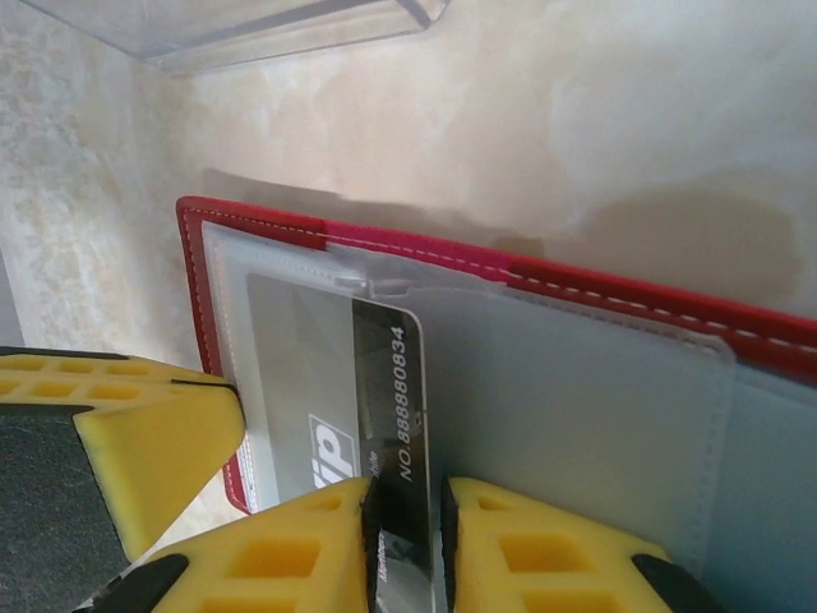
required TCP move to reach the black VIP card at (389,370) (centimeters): 0.4 left; 2.6 up; 0.5 forward
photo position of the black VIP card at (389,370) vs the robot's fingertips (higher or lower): higher
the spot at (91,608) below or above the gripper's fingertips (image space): below
